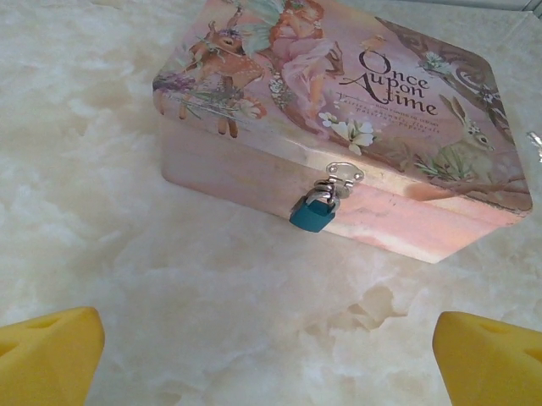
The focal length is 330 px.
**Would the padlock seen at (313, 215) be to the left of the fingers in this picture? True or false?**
False.

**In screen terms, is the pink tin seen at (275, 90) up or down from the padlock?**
Up.

